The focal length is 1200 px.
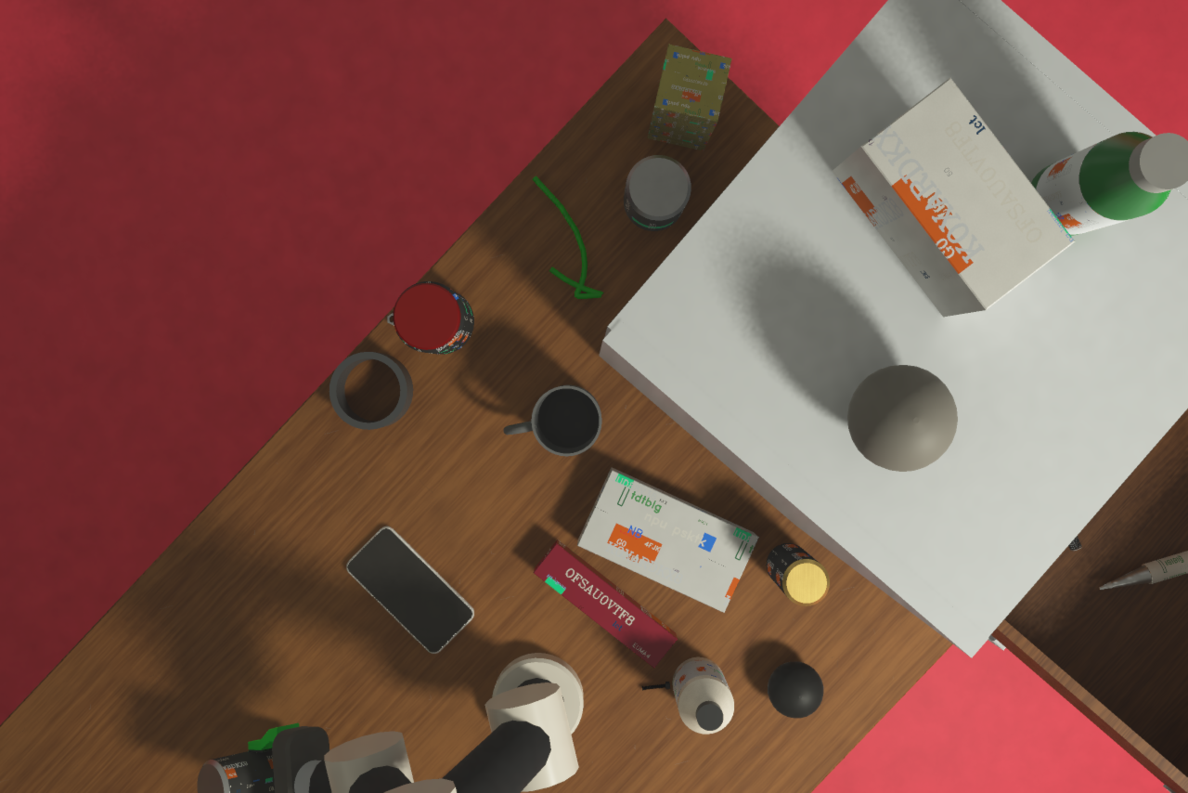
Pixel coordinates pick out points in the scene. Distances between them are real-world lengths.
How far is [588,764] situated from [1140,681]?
0.721 metres

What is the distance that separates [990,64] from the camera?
2.545 feet

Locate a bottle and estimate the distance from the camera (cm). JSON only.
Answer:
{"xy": [703, 695], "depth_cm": 134.6}

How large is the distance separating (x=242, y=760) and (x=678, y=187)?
81.9 cm

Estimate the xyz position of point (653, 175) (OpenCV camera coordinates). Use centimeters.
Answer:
(6.8, -25.0, 134.8)

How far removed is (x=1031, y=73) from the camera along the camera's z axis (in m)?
0.776

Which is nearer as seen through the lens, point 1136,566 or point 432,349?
point 1136,566

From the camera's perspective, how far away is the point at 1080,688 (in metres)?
0.831

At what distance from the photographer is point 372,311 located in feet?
6.831

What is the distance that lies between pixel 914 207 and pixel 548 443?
2.561ft

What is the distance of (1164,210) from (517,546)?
885 mm

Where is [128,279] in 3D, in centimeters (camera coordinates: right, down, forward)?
(-81.0, -20.4, 208.1)

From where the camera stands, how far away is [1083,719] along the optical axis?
82.50 inches

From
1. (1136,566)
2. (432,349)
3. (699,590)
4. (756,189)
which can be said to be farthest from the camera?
(699,590)

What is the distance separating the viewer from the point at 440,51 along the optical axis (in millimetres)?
2073

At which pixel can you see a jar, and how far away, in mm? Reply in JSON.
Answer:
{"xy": [432, 318], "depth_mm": 1324}

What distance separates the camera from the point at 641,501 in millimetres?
1420

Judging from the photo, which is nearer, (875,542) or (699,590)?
(875,542)

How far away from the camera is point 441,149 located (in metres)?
2.077
